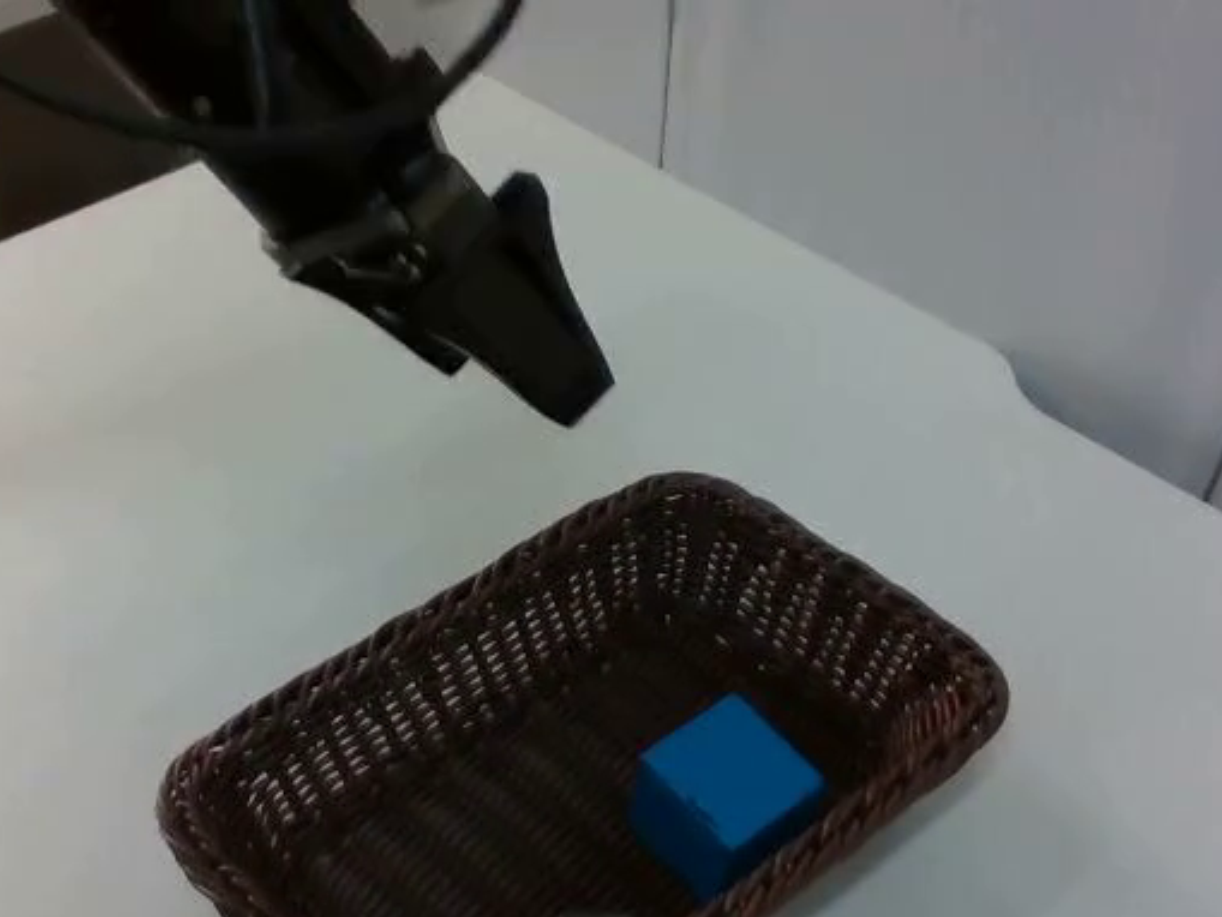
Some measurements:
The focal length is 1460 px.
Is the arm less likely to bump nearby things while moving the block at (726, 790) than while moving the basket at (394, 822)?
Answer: yes
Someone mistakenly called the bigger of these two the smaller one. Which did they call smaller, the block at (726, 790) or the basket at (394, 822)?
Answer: the basket
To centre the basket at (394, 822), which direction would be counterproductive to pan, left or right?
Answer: right
